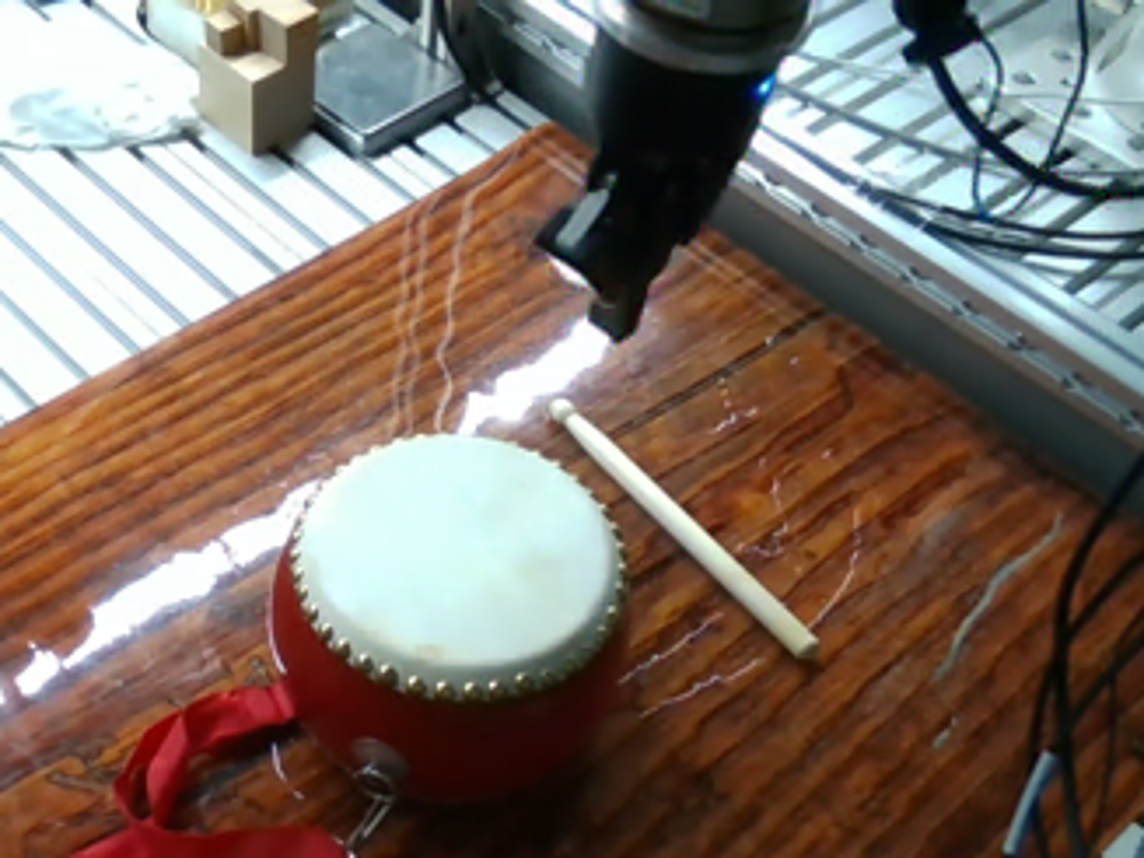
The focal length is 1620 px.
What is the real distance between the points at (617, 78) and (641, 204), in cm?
6.4
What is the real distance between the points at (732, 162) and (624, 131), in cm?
9.7
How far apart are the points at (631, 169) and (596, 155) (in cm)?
1.6
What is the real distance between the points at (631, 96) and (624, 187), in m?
0.040
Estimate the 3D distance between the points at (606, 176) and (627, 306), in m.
0.092
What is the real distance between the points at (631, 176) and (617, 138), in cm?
1.7
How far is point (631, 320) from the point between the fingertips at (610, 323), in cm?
1.6
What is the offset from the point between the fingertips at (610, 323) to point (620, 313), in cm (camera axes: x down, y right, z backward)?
-0.1, 0.2, 1.8
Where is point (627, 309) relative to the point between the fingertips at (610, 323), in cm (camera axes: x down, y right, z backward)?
-0.2, 0.4, 2.3
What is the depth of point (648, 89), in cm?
63.4
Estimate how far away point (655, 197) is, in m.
0.686
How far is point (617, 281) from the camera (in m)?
0.719
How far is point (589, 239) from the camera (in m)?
0.674
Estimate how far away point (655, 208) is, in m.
0.690
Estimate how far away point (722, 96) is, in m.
0.630
